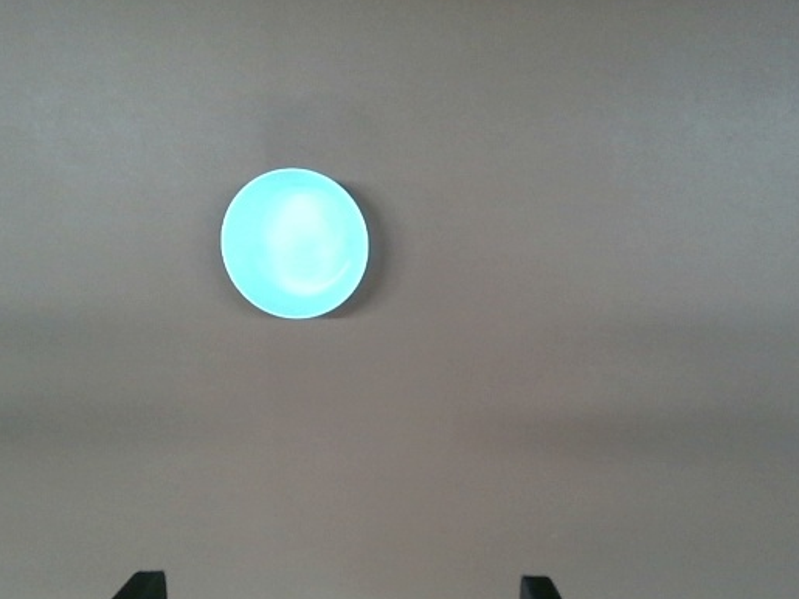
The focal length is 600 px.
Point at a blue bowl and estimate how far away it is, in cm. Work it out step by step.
Location: (295, 242)
Endpoints: (295, 168), (295, 318)
Size in pixels = 318 - 168 = 150 px
Real size ≈ 12.2 cm
Depth = focal length * real size / size in pixels = 600 * 12.2 / 150 = 48.8 cm
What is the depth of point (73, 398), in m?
0.574
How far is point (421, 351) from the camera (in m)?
0.548
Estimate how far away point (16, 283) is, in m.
0.547
